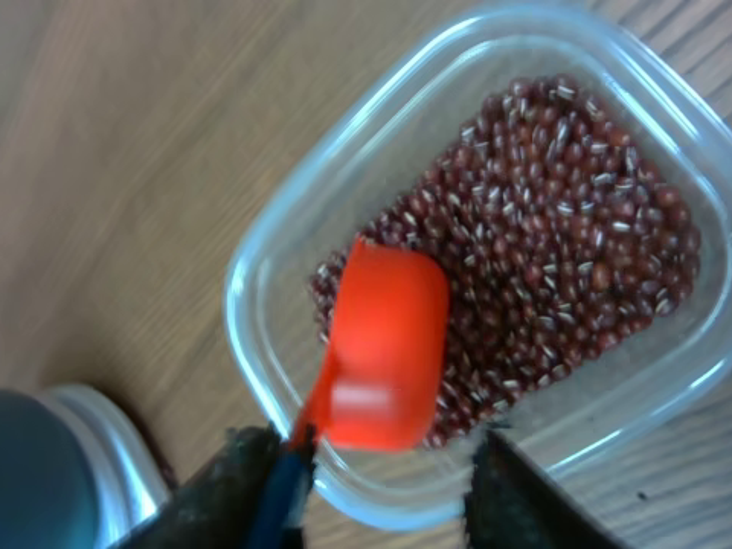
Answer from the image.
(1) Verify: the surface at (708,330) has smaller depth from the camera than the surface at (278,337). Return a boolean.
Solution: True
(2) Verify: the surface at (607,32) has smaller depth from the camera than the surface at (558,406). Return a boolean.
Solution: True
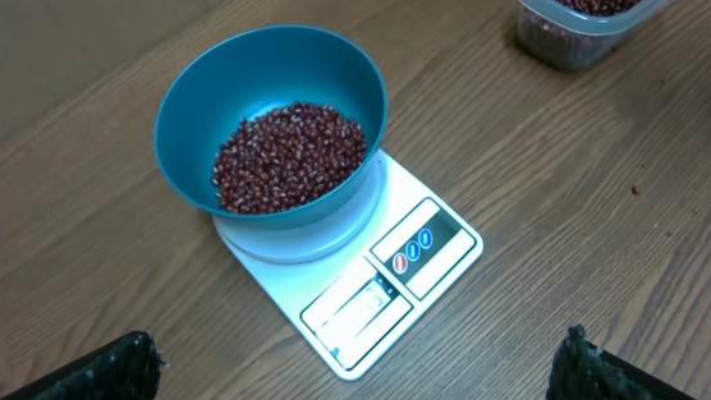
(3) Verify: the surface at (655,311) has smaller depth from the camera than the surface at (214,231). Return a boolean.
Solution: True
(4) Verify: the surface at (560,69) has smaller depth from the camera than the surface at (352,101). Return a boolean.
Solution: False
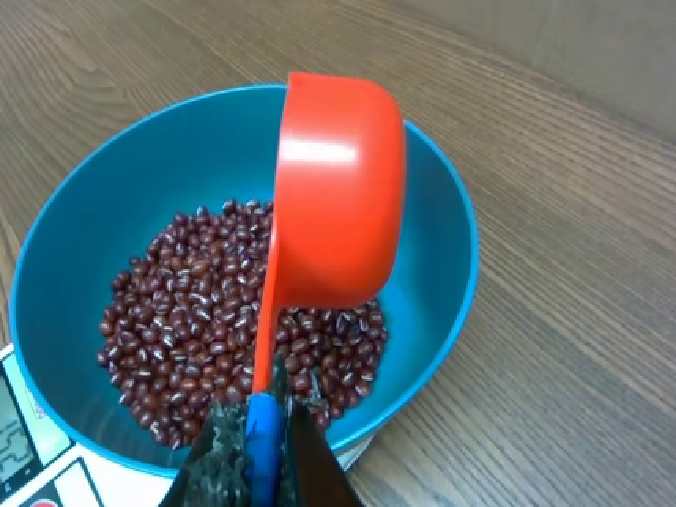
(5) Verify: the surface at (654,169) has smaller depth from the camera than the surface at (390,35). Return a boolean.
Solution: True
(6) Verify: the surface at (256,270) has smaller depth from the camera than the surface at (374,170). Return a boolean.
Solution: False
